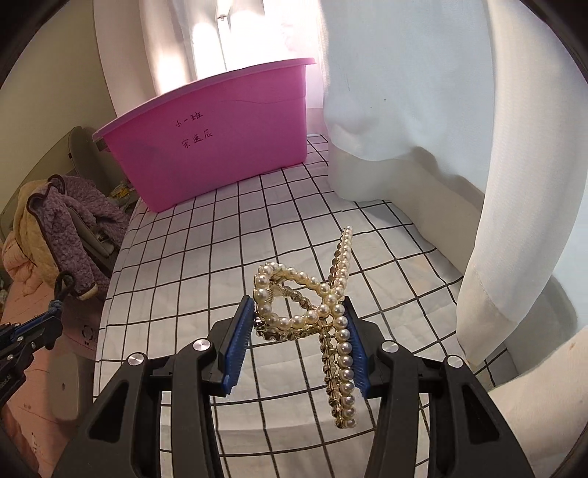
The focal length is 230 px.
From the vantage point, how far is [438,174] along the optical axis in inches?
7.69

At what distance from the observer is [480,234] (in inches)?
4.64

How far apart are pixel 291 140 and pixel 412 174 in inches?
7.85

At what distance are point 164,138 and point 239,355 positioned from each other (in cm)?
31.0

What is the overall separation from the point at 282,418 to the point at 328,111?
333 mm

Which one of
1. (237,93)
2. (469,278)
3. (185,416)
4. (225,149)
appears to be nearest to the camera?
(185,416)

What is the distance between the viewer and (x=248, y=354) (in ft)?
0.576

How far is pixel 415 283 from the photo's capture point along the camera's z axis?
19.8 cm

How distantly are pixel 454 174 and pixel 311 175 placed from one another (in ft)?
0.732

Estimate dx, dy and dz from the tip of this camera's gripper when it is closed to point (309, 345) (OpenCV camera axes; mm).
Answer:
(11, 42, 46)

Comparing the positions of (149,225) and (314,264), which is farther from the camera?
(149,225)

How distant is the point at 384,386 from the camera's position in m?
0.062

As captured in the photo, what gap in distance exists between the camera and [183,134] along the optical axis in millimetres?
260

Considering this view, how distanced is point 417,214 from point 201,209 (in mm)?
308

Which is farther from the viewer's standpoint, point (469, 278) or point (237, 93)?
point (237, 93)

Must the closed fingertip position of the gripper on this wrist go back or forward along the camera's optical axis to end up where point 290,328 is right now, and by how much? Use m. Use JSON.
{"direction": "back", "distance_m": 0.022}

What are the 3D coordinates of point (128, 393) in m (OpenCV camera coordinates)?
(-0.054, 0.046, 0.047)

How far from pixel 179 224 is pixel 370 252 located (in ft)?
0.898

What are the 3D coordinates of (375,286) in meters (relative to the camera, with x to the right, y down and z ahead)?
(0.076, 0.034, 0.203)

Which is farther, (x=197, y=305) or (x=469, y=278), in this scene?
(x=197, y=305)

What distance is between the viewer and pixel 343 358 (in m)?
0.084

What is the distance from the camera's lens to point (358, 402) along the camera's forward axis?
137mm

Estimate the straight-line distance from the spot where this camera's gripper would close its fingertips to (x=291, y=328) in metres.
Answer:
0.021

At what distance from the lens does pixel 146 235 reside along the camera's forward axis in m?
0.307

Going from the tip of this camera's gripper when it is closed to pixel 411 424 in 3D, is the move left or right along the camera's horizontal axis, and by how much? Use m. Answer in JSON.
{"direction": "right", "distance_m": 0.030}

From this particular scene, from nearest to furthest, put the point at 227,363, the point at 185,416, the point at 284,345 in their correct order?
the point at 185,416 → the point at 227,363 → the point at 284,345

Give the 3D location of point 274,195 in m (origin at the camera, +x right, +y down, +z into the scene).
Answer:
(-0.031, -0.080, 0.323)
